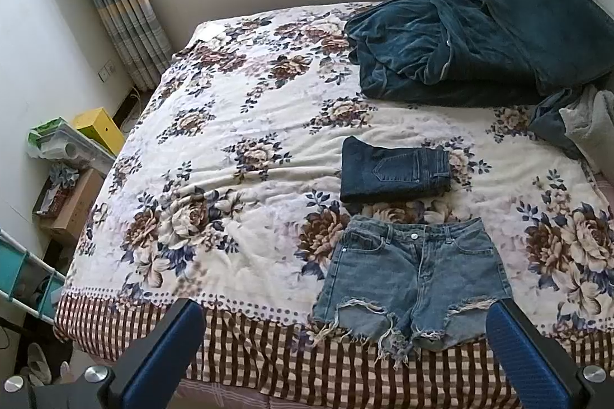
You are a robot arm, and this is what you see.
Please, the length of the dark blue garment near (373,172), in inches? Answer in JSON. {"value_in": 11.3}
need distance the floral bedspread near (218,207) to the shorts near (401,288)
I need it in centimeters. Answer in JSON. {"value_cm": 53.6}
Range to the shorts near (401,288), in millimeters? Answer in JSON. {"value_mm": 729}
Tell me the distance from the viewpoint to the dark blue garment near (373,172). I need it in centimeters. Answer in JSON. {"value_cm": 89.9}
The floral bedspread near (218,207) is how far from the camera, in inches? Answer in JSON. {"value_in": 35.7}
